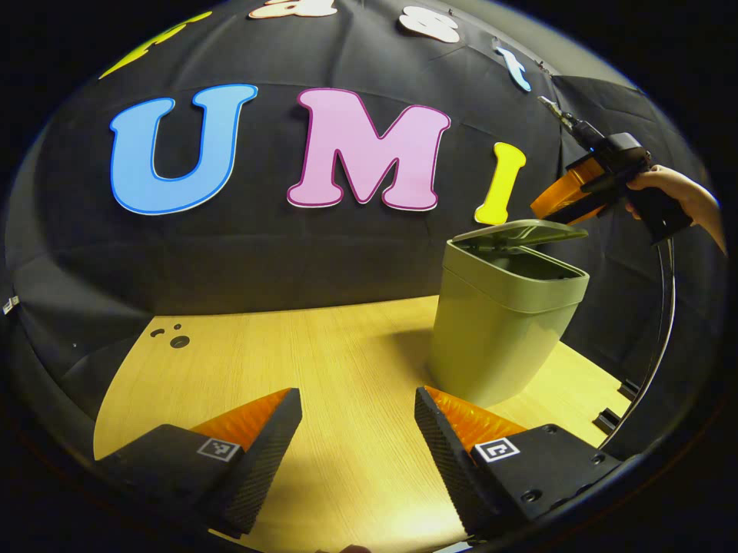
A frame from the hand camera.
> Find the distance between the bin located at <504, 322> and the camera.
10.2 inches
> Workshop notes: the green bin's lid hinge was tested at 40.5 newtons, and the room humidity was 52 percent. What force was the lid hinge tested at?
40.5 newtons
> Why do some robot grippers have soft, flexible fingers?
Soft fingers bend around an object's shape, so they can hold it securely without damaging it.
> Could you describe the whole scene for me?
A pale wooden table holds a green bin with its lid partly open, and a black cloth hangs behind it with large blue, pink and yellow letters on it. Two black and orange gripper fingers reach in from the bottom of the view. On the right, a hand holds another black and orange device.
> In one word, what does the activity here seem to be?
Demonstration
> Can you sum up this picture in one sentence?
A gripper with black and orange fingers faces a wooden tabletop with a green bin on it, in front of a black cloth decorated with colourful letters.
